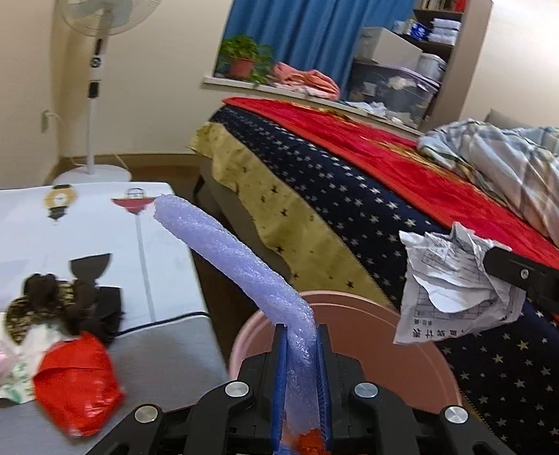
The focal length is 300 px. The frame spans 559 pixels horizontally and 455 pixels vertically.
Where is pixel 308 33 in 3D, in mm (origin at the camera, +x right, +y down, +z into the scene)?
(195, -1543, 1965)

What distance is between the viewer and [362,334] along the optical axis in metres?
0.357

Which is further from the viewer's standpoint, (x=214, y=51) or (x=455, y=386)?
(x=214, y=51)

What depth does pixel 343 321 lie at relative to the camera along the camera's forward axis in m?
0.358

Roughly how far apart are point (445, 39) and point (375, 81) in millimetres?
841

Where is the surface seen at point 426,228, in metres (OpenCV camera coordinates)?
(0.177, -0.002, 0.325)

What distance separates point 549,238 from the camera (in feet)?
1.534

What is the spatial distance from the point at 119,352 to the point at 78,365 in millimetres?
49

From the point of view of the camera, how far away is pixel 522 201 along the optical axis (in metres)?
0.530

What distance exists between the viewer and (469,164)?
75.4cm

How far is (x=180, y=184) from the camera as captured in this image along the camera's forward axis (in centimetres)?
134.2

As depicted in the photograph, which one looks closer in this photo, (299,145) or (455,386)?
(455,386)

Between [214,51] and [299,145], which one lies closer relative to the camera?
[299,145]

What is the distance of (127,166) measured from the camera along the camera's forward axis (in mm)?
1365

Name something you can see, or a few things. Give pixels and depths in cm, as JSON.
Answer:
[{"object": "red plastic bag", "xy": [78, 388], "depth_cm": 14.9}, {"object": "pink bin", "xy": [379, 330], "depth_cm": 34.6}]

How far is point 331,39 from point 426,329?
2.514 m

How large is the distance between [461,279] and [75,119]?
1.572 m

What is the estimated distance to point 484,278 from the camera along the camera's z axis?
0.525 feet
